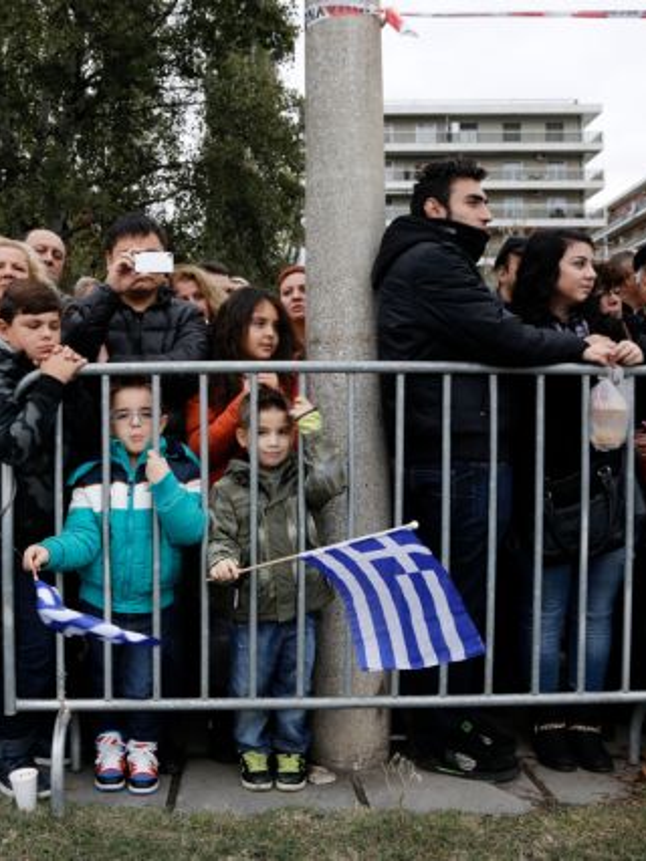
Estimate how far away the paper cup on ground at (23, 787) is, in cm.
326.0
